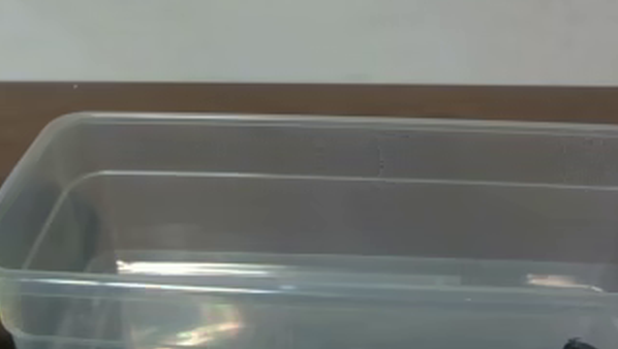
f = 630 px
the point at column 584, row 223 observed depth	35.8 cm.
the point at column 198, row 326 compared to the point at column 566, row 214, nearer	The point at column 198, row 326.
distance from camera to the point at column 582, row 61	64.6 cm.
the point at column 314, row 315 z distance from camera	22.3 cm.
